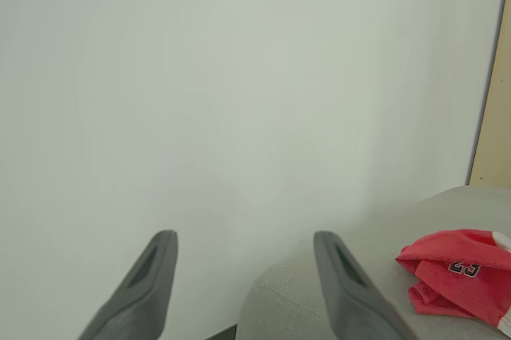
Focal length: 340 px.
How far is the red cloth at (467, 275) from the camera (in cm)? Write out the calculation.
Real span ≈ 12.3 cm
Edges: (456, 315), (481, 230)
Apparent span = √((481 − 456)² + (315 − 230)²) = 89 px
Depth = focal length × real span ÷ apparent span = 340 × 12.3 ÷ 89 = 47.0 cm
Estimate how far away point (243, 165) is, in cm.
86.6
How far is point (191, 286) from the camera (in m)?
0.862
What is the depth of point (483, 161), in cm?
180.9
